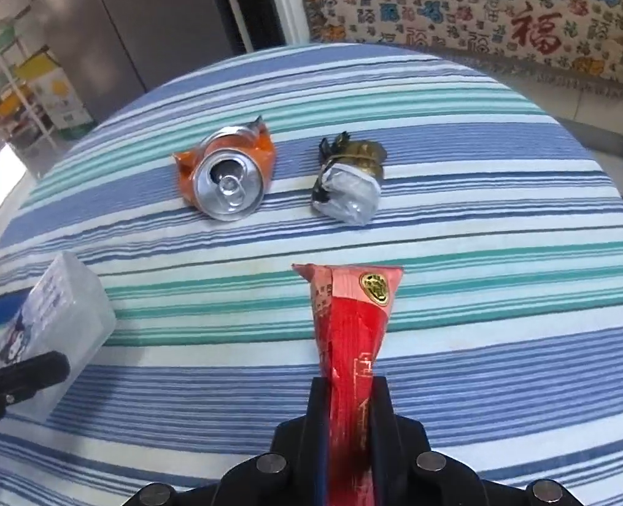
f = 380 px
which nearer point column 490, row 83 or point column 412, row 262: point column 412, row 262
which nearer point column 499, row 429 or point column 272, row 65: point column 499, row 429
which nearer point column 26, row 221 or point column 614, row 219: point column 614, row 219
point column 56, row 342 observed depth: 0.153 meters
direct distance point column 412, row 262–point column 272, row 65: 0.336 meters
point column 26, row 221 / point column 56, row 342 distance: 0.326 meters
